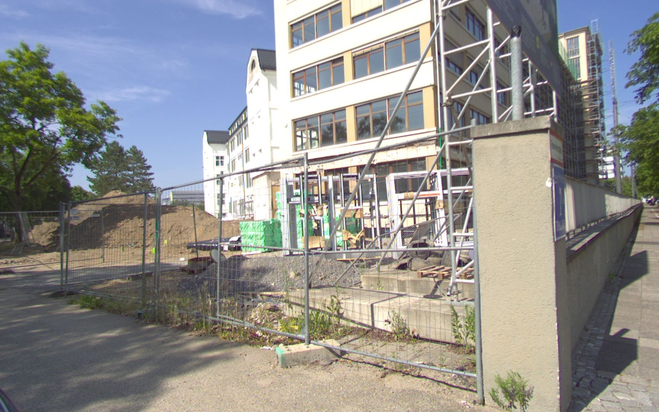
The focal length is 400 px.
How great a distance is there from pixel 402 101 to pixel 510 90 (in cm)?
215

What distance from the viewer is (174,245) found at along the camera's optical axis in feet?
64.7

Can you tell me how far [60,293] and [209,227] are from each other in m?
13.4

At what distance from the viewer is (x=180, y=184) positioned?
19.3 ft

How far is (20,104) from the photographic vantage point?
908 inches

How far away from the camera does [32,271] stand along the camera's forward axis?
13.9m

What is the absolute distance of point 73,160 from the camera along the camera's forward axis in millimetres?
22036

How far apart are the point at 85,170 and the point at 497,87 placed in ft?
79.9

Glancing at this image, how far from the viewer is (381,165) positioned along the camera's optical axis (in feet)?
88.0

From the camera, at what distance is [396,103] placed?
186 inches

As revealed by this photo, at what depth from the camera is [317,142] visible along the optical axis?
36.0m

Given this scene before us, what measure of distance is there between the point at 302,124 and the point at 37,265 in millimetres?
21086

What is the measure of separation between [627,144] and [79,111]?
3136 cm

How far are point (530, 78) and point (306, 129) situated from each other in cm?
2867

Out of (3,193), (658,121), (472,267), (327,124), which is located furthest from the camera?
(3,193)

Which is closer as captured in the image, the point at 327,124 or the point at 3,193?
the point at 327,124

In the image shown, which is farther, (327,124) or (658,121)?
(327,124)

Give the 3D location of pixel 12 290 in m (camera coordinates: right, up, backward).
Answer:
(-7.88, -2.05, -9.76)

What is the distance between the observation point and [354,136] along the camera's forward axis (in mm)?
27999

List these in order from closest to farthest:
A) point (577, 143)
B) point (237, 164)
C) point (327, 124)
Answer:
point (327, 124) < point (577, 143) < point (237, 164)

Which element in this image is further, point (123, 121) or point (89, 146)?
point (123, 121)

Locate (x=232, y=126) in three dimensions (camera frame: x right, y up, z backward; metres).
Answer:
(-18.98, 15.16, -77.75)

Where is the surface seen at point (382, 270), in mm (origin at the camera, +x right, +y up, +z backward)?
(1391, -1629, -10543)
